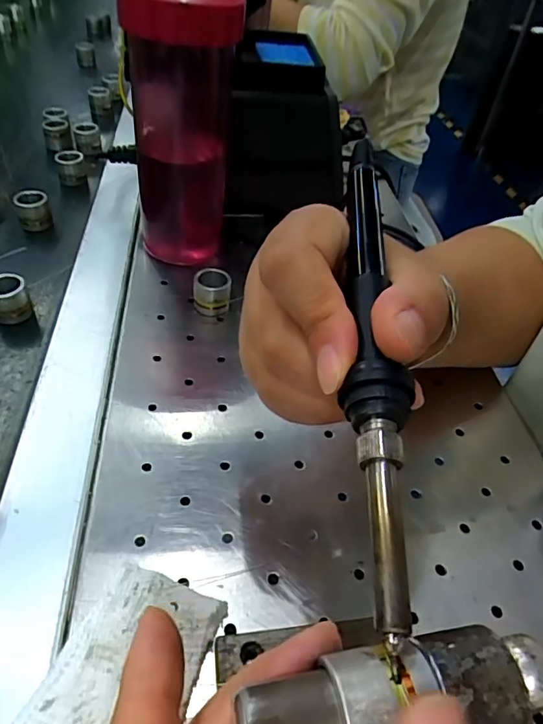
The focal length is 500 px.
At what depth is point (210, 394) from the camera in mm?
291

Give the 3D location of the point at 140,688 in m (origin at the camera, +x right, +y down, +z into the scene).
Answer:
(-0.029, 0.073, 0.112)

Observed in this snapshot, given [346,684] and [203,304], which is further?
[203,304]

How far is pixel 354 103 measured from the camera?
0.76 metres

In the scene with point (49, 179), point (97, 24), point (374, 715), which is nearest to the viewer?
point (374, 715)

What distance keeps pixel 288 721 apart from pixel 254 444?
0.17 meters

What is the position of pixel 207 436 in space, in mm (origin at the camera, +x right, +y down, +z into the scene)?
(-35, 41, 271)

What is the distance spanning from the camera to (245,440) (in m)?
0.27

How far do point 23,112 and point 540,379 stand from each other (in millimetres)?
683

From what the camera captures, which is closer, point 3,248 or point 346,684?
point 346,684

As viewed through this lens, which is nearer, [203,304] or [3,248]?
[203,304]

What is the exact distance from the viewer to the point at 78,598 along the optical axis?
0.677ft

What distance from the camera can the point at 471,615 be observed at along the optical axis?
0.22 meters

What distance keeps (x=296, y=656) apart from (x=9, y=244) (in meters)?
0.40

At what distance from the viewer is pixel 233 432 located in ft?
0.90

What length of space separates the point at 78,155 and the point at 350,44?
35.8 centimetres

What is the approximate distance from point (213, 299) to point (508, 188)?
2474 mm

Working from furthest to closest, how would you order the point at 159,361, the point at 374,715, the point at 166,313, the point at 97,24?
the point at 97,24 > the point at 166,313 > the point at 159,361 > the point at 374,715

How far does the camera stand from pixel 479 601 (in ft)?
0.74

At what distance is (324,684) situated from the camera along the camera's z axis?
0.12 metres

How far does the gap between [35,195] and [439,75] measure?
742 millimetres

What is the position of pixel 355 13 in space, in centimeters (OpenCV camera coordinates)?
(9.5, -39.5, 56.7)

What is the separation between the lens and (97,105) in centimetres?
68.8
